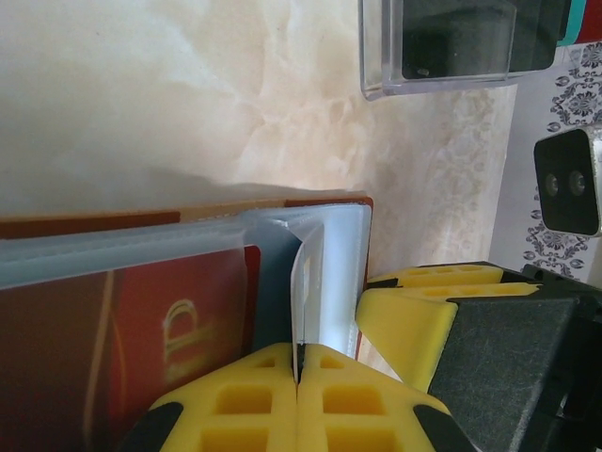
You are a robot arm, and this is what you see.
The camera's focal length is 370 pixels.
Out of the red card near (179, 320) and the tray near (437, 47), which is closer in? Return JSON. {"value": "red card"}
What's farther from the viewpoint: the spot at pixel (134, 54) or the spot at pixel (566, 346)? Return JSON. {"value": "spot at pixel (566, 346)"}
What's the distance to the spot at pixel (259, 150) from the camera position? In millimeters, please. Return JSON. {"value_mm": 99}
What's the depth to the spot at pixel (259, 83)? In millimeters, please. Return JSON. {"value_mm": 95}
